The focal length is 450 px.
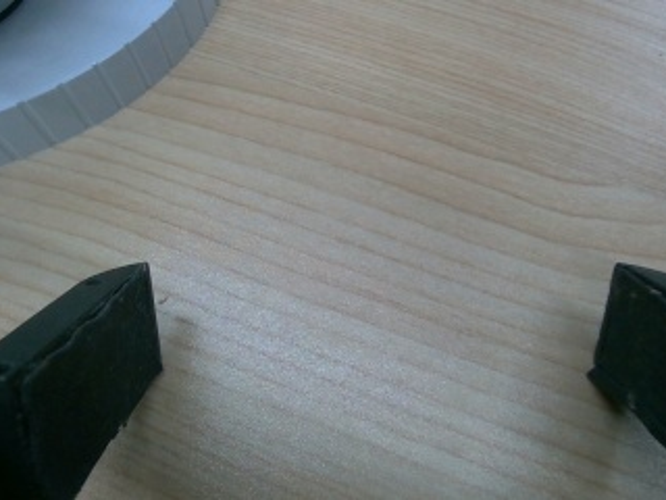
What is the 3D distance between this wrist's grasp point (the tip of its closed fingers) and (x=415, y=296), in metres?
0.014

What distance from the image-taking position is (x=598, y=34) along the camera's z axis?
0.458 feet

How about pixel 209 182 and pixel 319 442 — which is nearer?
pixel 319 442

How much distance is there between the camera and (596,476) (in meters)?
0.084

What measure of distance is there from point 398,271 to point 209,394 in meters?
0.049

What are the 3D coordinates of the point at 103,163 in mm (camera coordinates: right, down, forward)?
(-61, -23, 119)

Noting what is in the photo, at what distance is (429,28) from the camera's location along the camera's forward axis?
0.142 meters

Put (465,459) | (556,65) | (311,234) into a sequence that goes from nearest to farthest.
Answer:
1. (465,459)
2. (311,234)
3. (556,65)

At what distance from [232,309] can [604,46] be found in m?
0.135

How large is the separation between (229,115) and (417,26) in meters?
0.066

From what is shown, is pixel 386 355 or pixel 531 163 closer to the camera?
pixel 386 355

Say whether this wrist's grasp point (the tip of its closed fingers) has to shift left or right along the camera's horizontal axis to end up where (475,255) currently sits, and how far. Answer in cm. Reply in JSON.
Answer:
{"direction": "right", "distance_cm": 2.4}

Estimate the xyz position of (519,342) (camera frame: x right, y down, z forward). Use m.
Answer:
(0.040, 0.020, 0.097)

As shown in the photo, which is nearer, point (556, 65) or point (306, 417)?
point (306, 417)

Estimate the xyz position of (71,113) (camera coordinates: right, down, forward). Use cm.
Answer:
(-6.9, -3.6, 11.8)

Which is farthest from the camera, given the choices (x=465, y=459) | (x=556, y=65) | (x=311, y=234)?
(x=556, y=65)

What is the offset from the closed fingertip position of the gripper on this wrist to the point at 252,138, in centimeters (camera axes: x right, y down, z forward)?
(-3.1, -3.7, 1.0)

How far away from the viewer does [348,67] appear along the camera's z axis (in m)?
0.134

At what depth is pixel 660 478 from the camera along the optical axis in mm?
84

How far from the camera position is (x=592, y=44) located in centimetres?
13.8

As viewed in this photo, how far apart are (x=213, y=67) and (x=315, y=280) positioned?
0.076 m

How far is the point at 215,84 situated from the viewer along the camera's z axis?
0.431 ft

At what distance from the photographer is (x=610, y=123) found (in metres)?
0.123

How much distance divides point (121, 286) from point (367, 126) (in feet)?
0.256

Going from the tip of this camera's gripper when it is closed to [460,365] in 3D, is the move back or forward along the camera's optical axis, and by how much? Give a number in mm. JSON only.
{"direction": "back", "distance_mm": 18}

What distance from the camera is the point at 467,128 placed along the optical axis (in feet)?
0.404
